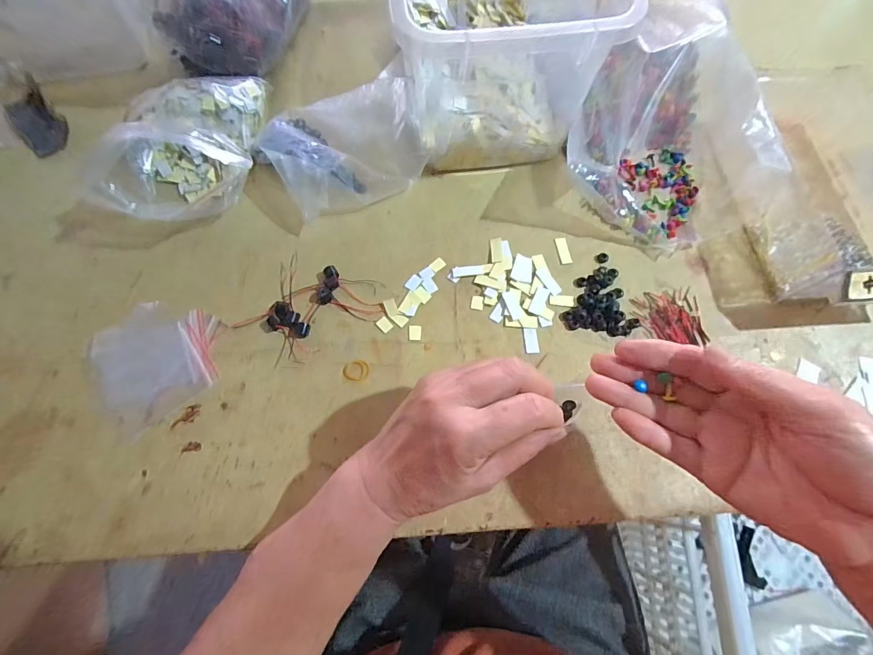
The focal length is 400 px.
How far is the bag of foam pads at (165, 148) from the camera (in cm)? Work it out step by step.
Edge pixels: (88, 165), (252, 165)
Real span ~ 15.8 cm
Span in pixels = 252 - 88 = 164 px
Depth = focal length * real span / span in pixels = 400 * 15.8 / 164 = 38.5 cm
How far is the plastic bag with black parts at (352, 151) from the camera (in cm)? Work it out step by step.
Edge pixels: (259, 157), (408, 90)
Real span ~ 15.7 cm
Span in pixels = sqrt((408 - 259)**2 + (157 - 90)**2) = 163 px
Depth = focal length * real span / span in pixels = 400 * 15.7 / 163 = 38.5 cm
